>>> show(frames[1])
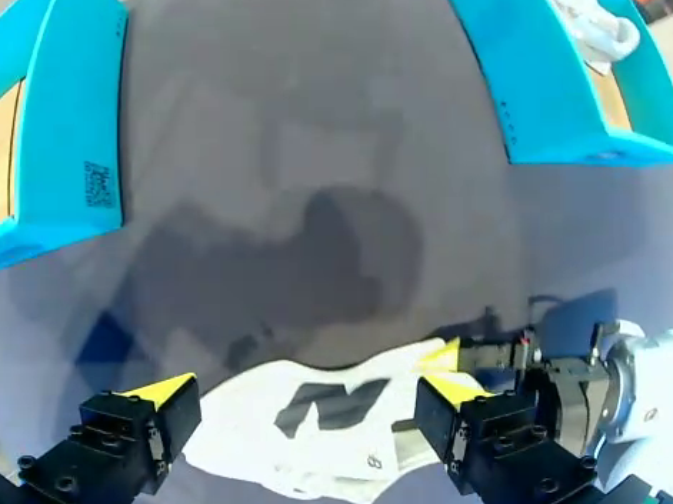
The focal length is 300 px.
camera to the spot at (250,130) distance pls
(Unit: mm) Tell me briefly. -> Maybe 256mm.
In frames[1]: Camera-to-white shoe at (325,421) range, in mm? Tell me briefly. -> About 204mm.
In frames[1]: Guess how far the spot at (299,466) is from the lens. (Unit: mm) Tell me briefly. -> Close to 191mm.
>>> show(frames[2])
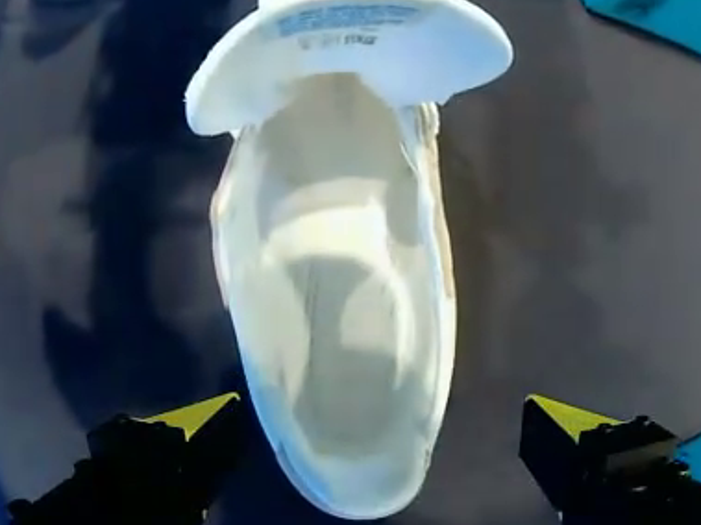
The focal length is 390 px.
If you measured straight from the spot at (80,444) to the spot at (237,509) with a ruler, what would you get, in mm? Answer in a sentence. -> They're about 131mm apart.
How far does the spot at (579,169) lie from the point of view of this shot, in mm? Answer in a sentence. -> It's about 240mm away.
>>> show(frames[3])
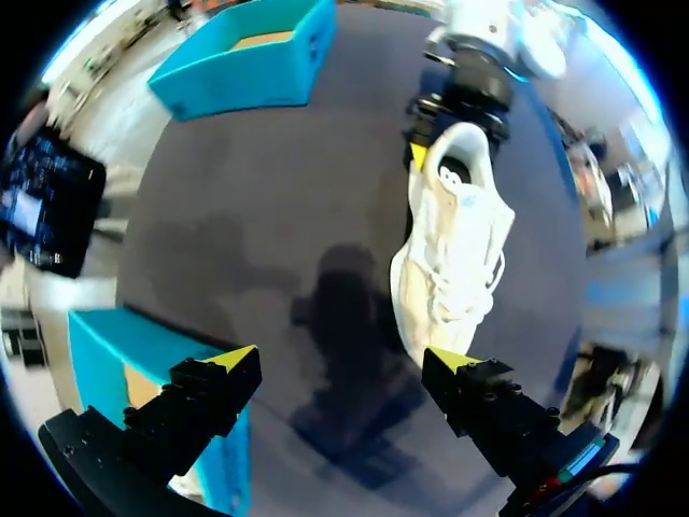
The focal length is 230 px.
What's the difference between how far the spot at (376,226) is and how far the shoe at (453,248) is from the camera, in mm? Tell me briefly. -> Roughly 104mm.
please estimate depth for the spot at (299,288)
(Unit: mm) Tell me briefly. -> Close to 283mm.
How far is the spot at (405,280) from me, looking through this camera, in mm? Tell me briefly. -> Roughly 242mm from the viewpoint.
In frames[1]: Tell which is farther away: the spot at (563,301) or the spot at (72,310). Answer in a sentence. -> My answer is the spot at (563,301).
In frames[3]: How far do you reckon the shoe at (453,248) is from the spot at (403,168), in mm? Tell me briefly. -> Approximately 170mm.
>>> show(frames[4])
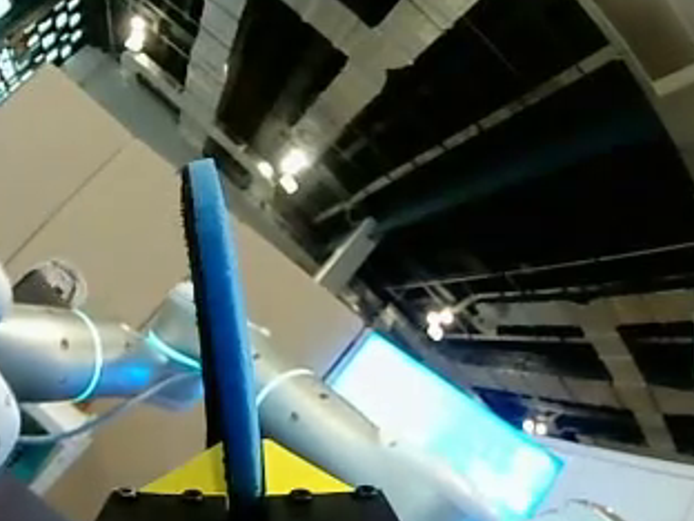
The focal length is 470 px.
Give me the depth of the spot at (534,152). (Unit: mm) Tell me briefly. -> 5763mm from the camera.
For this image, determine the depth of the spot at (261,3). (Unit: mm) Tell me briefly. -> About 6209mm.
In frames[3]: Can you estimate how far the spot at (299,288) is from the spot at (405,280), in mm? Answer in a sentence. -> It's about 130mm.
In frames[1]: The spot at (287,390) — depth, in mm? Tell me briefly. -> 238mm or so.
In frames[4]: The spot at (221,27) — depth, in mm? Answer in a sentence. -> Its depth is about 6884mm.
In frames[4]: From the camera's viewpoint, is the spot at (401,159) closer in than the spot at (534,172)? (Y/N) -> N
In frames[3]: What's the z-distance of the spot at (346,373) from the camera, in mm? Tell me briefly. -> Somewhere near 269mm.
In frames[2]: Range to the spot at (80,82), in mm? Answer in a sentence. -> It's roughly 227mm from the lens.
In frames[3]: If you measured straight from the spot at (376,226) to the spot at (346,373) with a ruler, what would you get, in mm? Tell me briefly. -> Roughly 194mm in a straight line.
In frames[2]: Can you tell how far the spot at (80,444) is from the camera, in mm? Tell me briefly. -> Maybe 219mm.
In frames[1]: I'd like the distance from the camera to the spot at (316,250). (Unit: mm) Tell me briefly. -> Somewhere near 269mm.
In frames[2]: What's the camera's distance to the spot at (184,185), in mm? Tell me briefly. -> About 229mm.
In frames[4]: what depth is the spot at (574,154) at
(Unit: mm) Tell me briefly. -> About 5332mm from the camera.
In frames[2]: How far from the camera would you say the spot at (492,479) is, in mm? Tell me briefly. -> Somewhere near 231mm.
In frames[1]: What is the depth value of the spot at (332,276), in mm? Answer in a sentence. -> That's 271mm.
